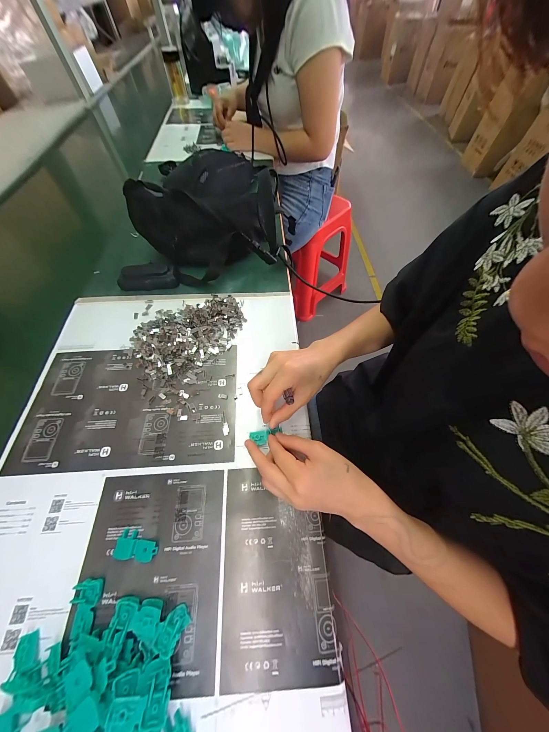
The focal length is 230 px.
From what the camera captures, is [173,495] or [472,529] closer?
[472,529]

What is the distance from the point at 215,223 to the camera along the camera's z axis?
0.423 m

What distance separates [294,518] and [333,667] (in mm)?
117

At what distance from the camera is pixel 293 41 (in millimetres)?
540

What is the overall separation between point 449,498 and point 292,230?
67.5 centimetres

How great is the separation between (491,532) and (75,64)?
1980 mm

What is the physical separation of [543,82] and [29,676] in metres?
3.021

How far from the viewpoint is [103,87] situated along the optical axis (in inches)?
47.15

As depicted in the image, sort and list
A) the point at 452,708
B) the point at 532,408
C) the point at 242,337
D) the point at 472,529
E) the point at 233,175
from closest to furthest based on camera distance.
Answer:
the point at 532,408, the point at 472,529, the point at 242,337, the point at 233,175, the point at 452,708

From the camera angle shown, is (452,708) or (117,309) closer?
(117,309)

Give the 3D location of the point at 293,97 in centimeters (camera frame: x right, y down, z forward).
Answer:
(5.6, -76.8, 66.2)

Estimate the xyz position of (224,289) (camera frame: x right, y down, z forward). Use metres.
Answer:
(-0.098, -0.149, 0.447)

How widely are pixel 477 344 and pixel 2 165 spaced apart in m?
1.848

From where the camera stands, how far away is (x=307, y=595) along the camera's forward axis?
0.233m

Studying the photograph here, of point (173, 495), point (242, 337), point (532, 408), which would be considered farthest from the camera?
point (242, 337)

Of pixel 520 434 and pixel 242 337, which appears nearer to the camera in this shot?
pixel 520 434

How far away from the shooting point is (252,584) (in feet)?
0.783

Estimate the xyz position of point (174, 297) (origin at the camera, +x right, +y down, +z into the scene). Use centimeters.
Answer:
(-18.8, -13.0, 43.6)

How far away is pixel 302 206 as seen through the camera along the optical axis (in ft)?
2.763

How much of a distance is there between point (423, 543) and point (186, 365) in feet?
1.198

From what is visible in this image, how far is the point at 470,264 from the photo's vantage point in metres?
0.222

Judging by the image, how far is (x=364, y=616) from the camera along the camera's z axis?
665mm

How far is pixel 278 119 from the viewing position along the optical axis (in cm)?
68.7
